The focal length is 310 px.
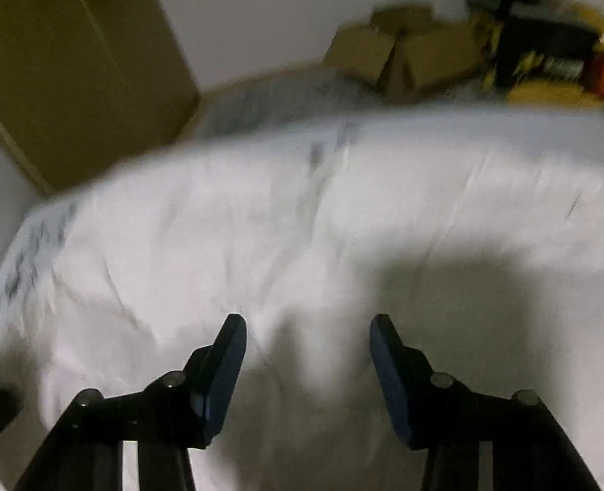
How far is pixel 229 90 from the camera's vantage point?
1.532 m

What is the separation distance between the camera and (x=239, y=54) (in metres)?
1.385

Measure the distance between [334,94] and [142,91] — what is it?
0.827 meters

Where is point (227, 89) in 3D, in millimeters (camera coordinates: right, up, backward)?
(-428, 882, -1542)

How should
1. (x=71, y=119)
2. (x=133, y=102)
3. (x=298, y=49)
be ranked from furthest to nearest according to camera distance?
(x=298, y=49) > (x=133, y=102) > (x=71, y=119)

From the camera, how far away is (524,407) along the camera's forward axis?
0.056 metres

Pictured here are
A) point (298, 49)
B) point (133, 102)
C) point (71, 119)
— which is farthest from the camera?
point (298, 49)

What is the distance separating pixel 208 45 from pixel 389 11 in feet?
3.091

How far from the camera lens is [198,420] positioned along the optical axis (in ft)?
0.218

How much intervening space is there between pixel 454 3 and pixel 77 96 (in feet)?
5.555

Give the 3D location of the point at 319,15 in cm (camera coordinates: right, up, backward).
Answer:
(8.1, 113.2, -119.5)

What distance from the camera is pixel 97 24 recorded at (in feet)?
2.321

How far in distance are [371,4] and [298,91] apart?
607 millimetres

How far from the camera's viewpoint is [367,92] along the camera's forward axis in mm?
1109

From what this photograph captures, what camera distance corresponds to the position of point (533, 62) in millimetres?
809

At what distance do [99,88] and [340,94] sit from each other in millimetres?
953

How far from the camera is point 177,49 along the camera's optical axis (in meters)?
1.289

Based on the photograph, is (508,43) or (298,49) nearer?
(508,43)

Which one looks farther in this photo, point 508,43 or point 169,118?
point 169,118

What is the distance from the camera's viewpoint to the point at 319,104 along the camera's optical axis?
114.6 centimetres

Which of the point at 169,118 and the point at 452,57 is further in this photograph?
the point at 169,118

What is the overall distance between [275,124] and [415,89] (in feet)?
1.799

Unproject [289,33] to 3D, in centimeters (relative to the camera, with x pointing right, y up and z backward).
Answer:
(-7.0, 107.7, -128.6)
